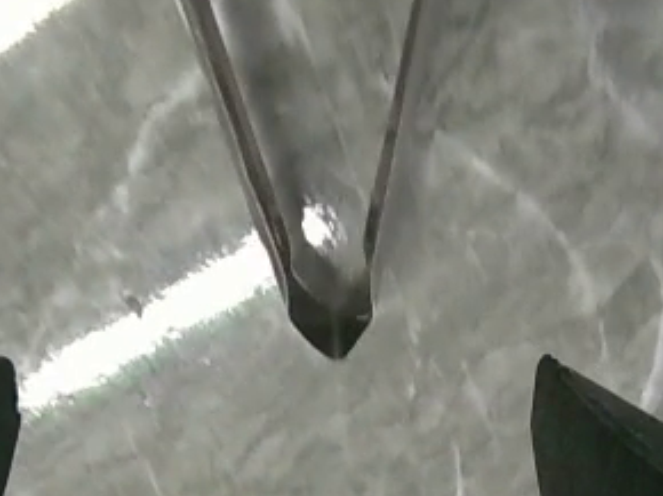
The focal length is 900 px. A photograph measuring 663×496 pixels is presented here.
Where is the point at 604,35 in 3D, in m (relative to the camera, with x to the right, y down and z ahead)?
(0.062, -0.048, 0.208)

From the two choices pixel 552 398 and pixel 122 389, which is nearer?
pixel 552 398

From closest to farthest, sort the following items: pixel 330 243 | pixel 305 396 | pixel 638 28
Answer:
pixel 638 28
pixel 330 243
pixel 305 396

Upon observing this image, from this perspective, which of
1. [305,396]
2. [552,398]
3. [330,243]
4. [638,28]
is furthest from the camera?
[305,396]

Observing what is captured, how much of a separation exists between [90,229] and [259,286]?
0.047 metres

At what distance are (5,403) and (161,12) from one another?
0.347 feet

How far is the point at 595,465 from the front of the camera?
115 millimetres

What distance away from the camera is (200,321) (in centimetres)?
24.7

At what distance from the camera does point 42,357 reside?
0.255m

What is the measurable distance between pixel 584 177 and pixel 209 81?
0.310ft

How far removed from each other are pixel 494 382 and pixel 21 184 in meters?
0.138

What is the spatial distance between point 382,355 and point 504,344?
3.3cm

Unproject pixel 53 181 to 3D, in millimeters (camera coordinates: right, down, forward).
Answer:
(-72, -17, 231)

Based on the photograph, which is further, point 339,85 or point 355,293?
point 355,293

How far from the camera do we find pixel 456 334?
0.802ft

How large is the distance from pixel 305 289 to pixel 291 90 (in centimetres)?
5.4

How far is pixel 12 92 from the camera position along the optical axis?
0.221 meters

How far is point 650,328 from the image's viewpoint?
0.240 metres

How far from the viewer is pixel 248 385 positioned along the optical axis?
0.837 ft

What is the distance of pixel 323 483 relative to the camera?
0.883 feet

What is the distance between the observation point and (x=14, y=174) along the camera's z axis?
231 mm

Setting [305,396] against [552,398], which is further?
[305,396]

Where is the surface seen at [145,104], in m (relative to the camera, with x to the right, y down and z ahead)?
(-0.046, -0.035, 0.221)
